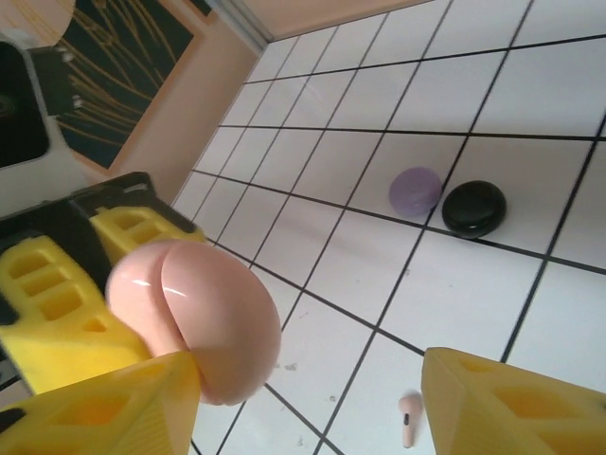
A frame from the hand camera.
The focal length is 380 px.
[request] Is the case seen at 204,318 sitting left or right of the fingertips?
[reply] Left, that's it.
